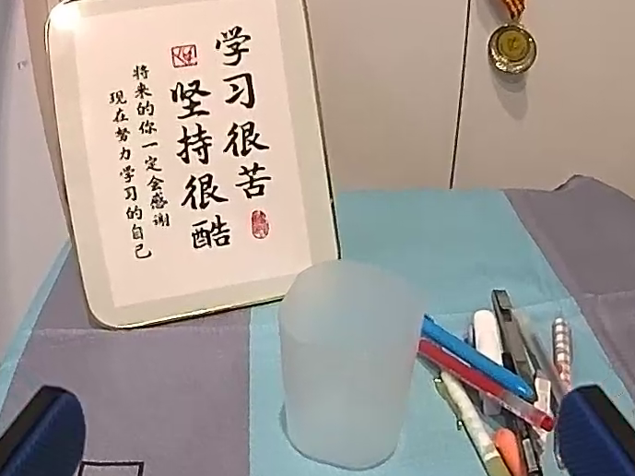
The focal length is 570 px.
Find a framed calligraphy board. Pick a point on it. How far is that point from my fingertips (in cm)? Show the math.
Where the fingertips would meet: at (326, 377), depth ≈ 13.1 cm
Framed calligraphy board: at (183, 87), depth ≈ 38.2 cm
Forward = object depth - fingertip depth = 38.2 - 13.1 = 25.1 cm
Right of the fingertips ≈ -10.1 cm
Down from the fingertips ≈ -13.6 cm
Straight-line distance = √(forward² + right² + down²) = √(25.1² + (-10.1)² + (-13.6)²) = 30.3 cm
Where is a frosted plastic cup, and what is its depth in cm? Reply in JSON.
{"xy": [347, 320], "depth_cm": 28.6}
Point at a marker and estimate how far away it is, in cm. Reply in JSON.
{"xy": [470, 353], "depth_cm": 33.7}
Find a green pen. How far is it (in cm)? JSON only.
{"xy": [454, 395], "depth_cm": 33.4}
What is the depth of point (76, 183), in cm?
36.7
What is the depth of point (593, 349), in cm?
37.5
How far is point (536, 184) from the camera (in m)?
0.785
